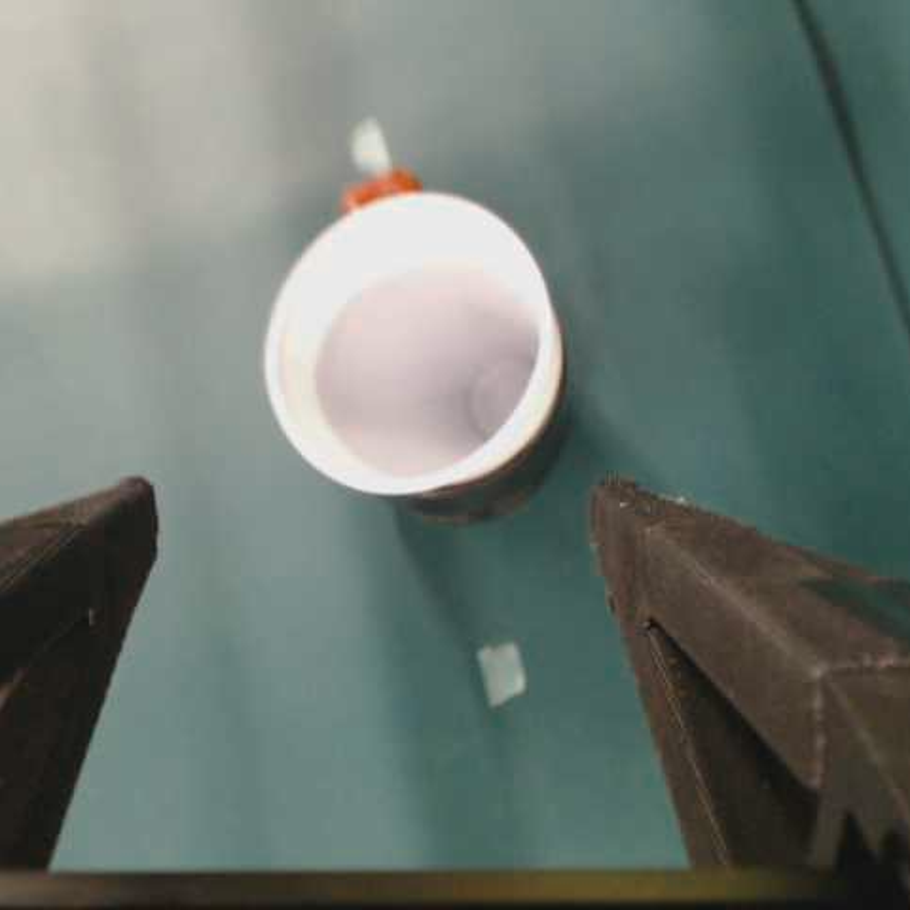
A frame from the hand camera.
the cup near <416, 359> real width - 8 centimeters
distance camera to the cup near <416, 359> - 35 centimeters
